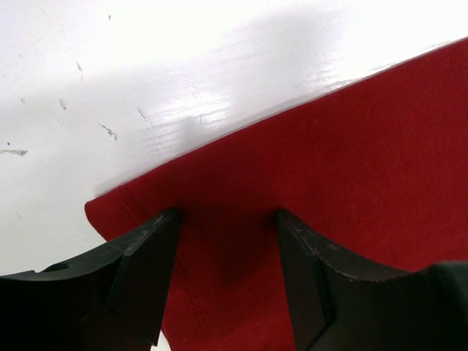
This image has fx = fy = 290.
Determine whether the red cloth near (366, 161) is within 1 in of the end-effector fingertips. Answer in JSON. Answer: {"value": false}
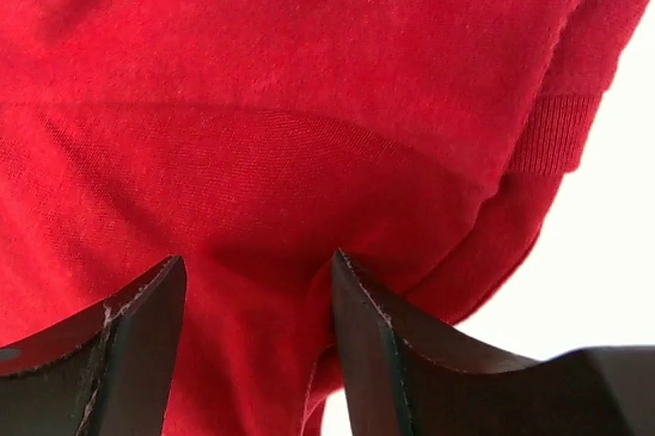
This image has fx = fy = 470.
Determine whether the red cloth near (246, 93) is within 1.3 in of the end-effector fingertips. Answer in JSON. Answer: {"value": false}
